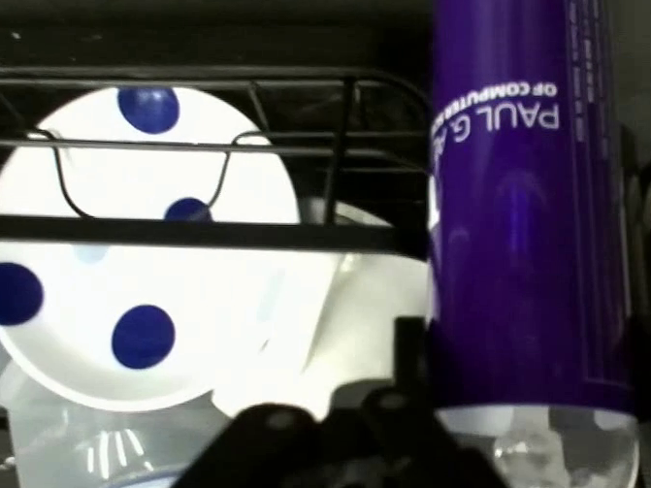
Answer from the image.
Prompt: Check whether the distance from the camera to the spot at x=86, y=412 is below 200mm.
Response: No.

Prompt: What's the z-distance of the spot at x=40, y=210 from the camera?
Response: 333mm.

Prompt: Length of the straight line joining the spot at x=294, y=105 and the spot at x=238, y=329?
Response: 96mm.

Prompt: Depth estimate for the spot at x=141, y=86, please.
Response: 300mm.

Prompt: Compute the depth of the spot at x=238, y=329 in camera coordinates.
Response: 305mm.

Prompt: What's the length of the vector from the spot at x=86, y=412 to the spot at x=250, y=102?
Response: 177mm.

